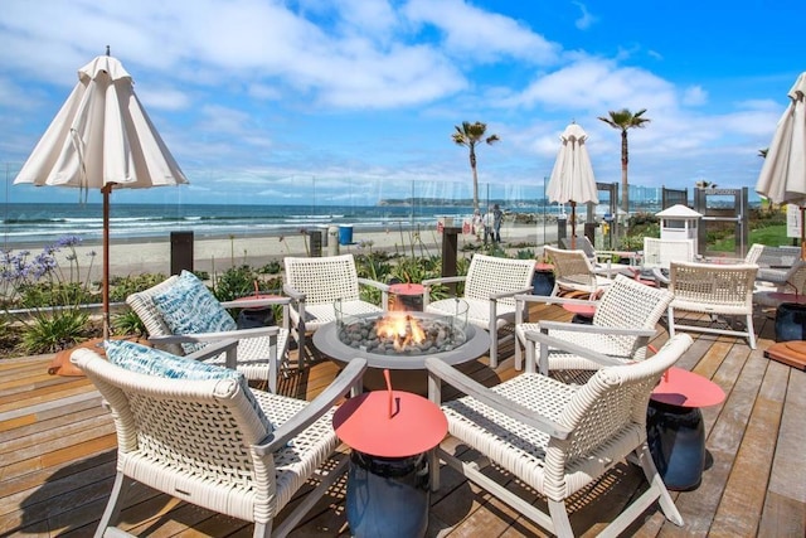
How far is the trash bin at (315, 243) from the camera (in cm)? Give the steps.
Edges: (314, 230), (315, 257)
Actual size ~ 34.1 cm
Size in pixels = sqrt((315 - 314)**2 + (257 - 230)**2) = 27 px
Focal length ~ 440 px
Depth = focal length * actual size / size in pixels = 440 * 34.1 / 27 = 555.7 cm
